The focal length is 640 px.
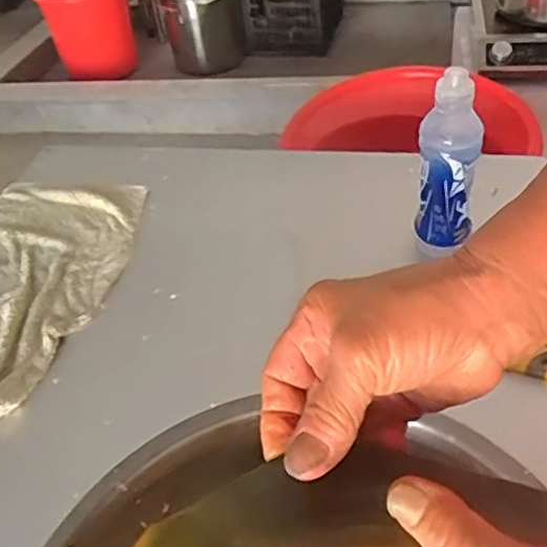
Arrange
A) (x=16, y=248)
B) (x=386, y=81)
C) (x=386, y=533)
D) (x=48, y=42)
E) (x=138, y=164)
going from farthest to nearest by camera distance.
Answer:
(x=48, y=42), (x=386, y=81), (x=138, y=164), (x=16, y=248), (x=386, y=533)

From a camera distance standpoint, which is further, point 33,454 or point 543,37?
point 543,37

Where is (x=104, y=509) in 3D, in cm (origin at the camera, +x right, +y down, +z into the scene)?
(-12.0, 16.7, 47.9)

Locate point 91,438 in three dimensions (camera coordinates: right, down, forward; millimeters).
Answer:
(-172, 155, 635)

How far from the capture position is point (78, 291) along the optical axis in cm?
78.3

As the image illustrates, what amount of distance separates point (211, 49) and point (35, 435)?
1.791 m

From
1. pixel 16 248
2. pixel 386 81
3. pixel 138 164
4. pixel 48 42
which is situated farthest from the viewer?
pixel 48 42

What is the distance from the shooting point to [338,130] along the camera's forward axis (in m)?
1.248

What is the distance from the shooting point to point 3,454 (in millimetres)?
638

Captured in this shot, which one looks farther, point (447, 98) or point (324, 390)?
point (447, 98)

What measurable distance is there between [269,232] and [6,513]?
42.8cm

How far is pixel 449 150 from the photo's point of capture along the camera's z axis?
2.194ft

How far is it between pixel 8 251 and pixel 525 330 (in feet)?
2.414

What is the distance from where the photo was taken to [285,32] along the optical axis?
7.484 feet

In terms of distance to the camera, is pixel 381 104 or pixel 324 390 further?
pixel 381 104

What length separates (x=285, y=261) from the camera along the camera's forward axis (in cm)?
81.5

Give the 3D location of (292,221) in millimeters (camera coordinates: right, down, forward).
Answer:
(26, -71, 846)

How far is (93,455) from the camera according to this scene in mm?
623

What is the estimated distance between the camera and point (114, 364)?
2.304ft

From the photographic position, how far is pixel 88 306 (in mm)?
767

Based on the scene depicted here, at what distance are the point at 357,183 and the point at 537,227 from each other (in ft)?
2.070

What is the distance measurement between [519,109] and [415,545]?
3.132 ft

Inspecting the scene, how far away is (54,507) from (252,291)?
0.309 metres
